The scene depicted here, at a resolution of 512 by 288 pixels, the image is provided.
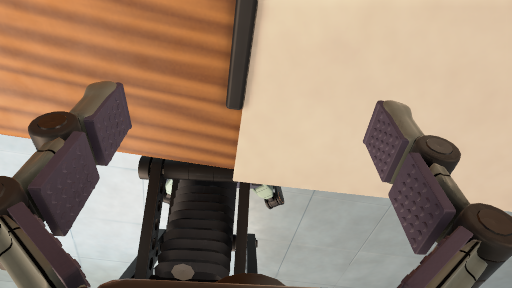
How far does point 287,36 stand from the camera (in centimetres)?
25.1

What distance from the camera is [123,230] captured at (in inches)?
67.23

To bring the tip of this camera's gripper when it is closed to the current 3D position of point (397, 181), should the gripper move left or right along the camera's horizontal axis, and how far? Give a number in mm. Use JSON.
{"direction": "right", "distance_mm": 54}

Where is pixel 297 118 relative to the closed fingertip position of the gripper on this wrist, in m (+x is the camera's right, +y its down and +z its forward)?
(0.042, -0.010, 0.161)

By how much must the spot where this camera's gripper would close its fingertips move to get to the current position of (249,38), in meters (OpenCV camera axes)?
(-0.003, -0.069, 0.109)

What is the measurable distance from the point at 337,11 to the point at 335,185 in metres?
0.190

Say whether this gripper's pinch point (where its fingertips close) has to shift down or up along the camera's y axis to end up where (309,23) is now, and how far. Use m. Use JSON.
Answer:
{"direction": "up", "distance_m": 0.080}

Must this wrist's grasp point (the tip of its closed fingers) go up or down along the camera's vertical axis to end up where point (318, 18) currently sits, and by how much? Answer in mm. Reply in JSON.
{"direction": "up", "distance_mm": 83}

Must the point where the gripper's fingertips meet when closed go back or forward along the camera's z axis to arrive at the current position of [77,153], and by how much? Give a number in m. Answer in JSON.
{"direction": "back", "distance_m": 0.039}

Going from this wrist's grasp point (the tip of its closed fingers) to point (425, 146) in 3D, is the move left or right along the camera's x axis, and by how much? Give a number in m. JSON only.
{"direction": "right", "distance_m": 0.061}

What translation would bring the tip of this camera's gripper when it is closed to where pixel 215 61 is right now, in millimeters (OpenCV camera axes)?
(-32, -56, 129)

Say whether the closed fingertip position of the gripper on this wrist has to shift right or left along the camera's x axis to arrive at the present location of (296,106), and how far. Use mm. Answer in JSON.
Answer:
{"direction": "right", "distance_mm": 40}

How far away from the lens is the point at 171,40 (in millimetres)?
258

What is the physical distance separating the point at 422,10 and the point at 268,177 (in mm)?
210

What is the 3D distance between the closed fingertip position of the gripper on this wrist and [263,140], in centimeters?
17.9

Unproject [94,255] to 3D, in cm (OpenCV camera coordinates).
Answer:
(-95.4, 65.9, 186.3)

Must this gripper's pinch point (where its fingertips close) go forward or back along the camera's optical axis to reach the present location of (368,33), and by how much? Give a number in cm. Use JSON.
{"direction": "forward", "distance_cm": 11.0}

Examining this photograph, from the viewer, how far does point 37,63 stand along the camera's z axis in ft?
0.891

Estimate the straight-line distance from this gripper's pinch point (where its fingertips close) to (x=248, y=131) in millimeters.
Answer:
171

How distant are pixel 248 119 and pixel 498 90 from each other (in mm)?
224
